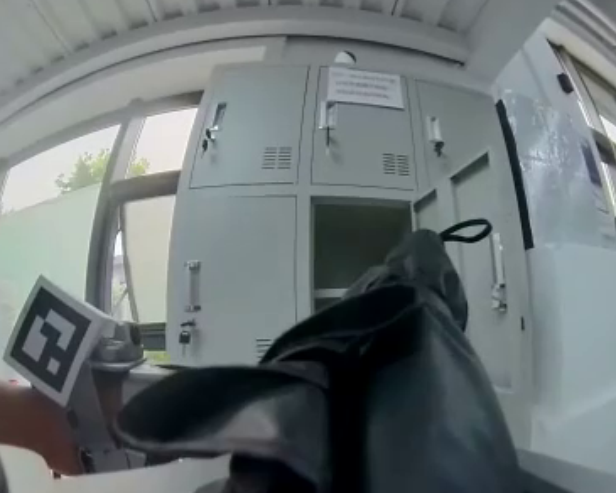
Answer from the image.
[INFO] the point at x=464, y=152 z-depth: 63.8 centimeters.
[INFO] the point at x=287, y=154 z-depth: 64.7 centimeters.
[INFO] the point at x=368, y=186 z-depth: 61.1 centimeters.
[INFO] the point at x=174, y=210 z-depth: 62.1 centimeters.
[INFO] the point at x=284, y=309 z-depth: 53.5 centimeters.
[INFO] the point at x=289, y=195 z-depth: 61.3 centimeters.
